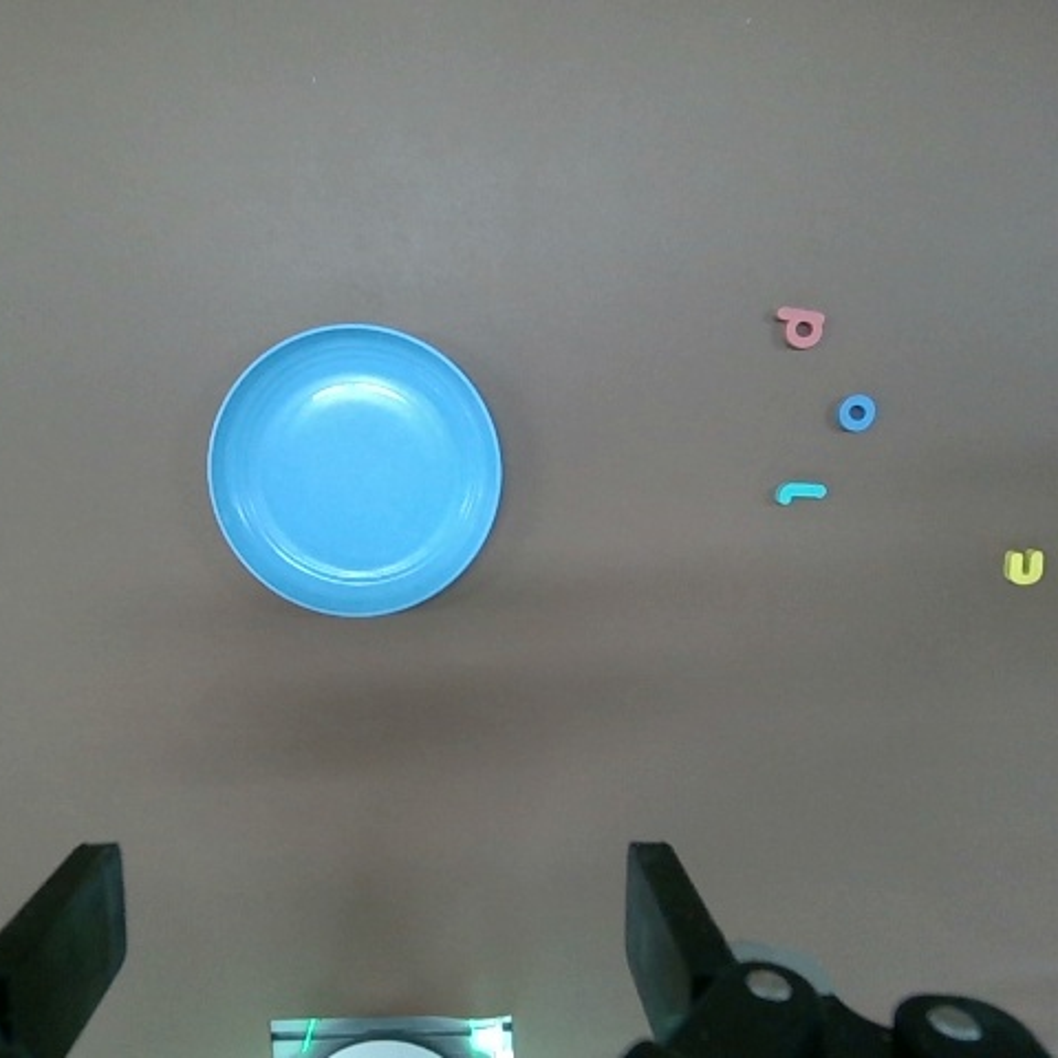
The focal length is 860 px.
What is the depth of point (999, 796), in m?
0.641
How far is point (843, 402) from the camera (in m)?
0.585
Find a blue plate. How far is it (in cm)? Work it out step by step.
Position in the image: (353, 441)
Edge pixels: (250, 366), (458, 573)
Apparent span = √((458 - 250)² + (573 - 366)²) = 293 px
Real span ≈ 19.7 cm
Depth = focal length · real span / apparent span = 860 · 19.7 / 293 = 57.8 cm
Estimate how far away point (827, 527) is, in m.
0.604
